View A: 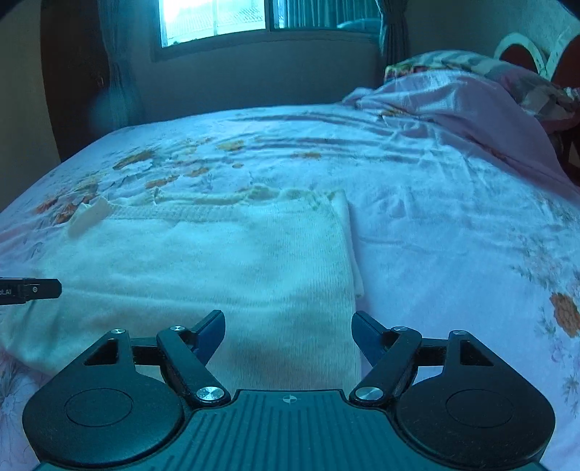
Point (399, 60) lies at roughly 1.33 metres from the camera.
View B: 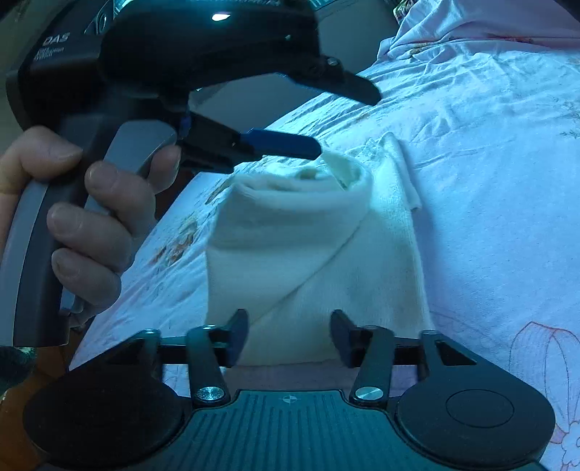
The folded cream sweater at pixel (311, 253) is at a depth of 0.18 metres.
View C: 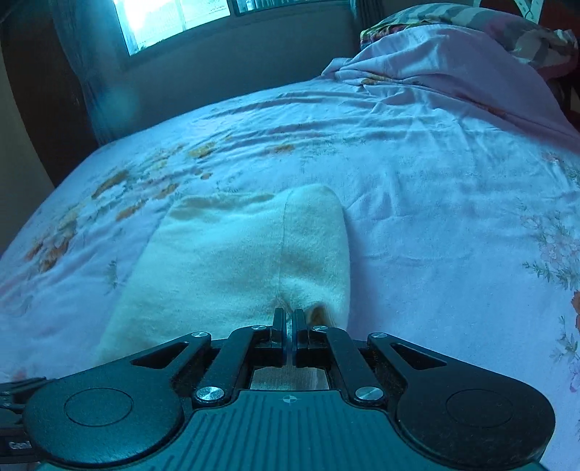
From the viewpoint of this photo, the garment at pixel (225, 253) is 0.23 metres away.
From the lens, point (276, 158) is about 0.40 metres away.
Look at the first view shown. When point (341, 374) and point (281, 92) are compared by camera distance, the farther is point (281, 92).
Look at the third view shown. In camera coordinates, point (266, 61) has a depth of 1.40 metres.
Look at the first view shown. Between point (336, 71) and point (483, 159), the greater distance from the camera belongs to point (336, 71).
